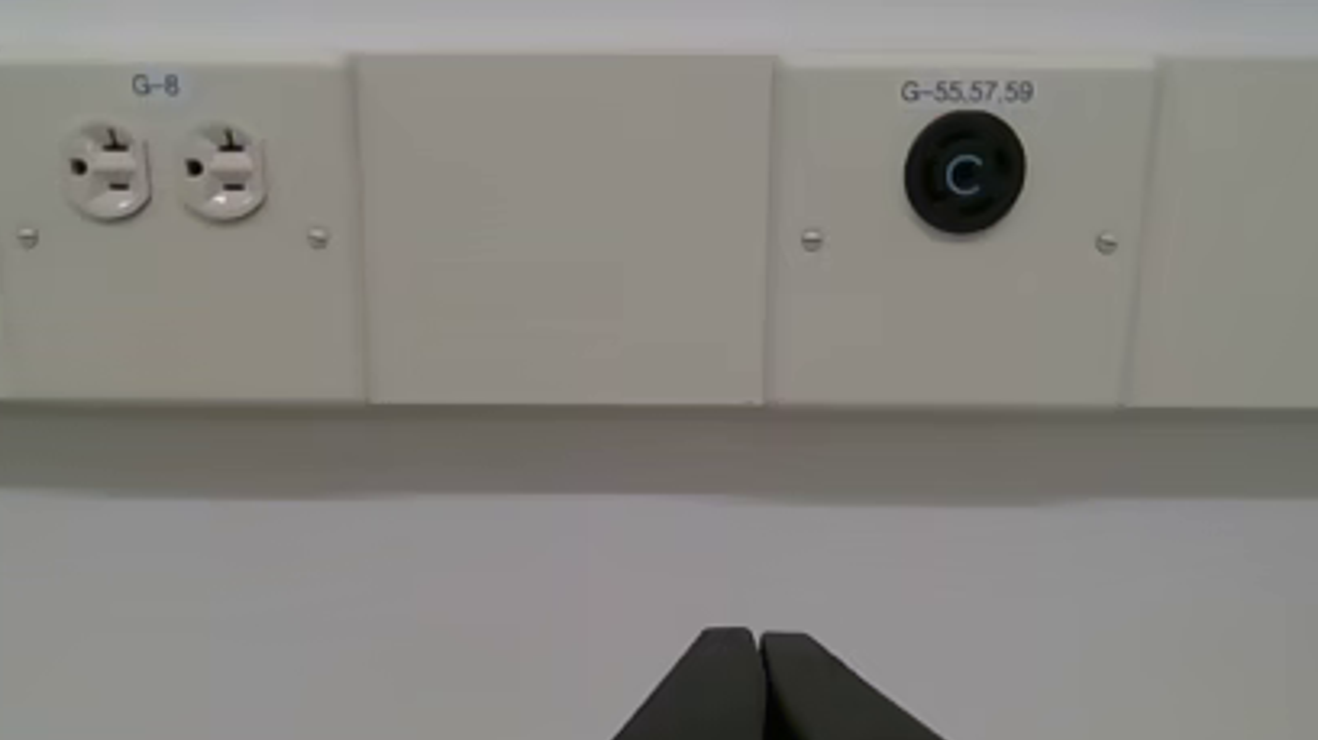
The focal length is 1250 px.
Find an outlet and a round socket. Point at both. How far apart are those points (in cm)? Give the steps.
Outlet: at (101, 156), depth: about 42.6 cm
Round socket: at (964, 166), depth: about 42.9 cm
Offset in the image plane: about 29.6 cm
Depth offset = 42.9 - 42.6 = 0.3 cm
Distance = sqrt(offset in the image plane^2 + depth offset^2) = sqrt(29.6^2 + 0.3^2) = 29.6 cm
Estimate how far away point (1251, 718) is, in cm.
55.7
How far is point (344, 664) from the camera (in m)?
0.541
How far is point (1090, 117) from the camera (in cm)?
42.7
